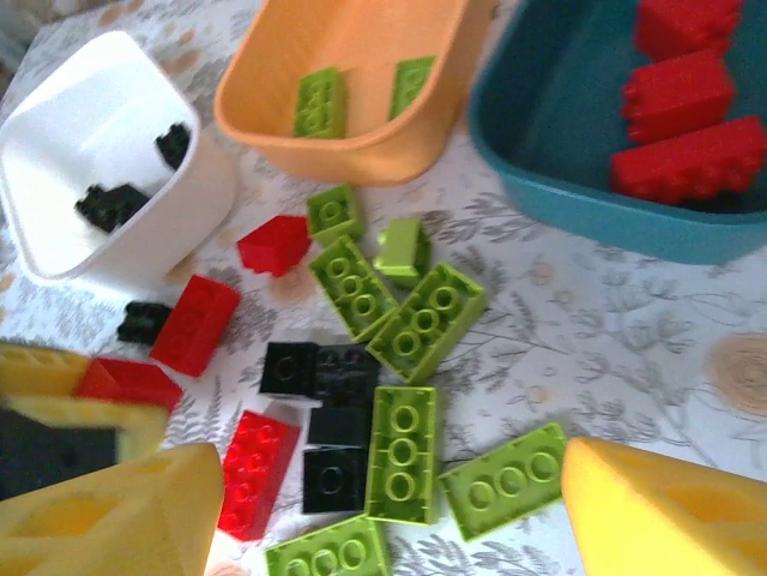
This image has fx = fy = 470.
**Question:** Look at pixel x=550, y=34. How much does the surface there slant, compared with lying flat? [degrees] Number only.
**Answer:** 82

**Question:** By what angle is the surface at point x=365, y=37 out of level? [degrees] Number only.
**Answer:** 1

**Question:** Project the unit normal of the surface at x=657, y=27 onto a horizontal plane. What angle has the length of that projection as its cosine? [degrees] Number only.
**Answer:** 2

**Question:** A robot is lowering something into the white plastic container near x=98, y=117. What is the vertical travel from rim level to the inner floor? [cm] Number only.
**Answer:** 6.2

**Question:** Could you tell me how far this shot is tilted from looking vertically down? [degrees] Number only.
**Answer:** 31

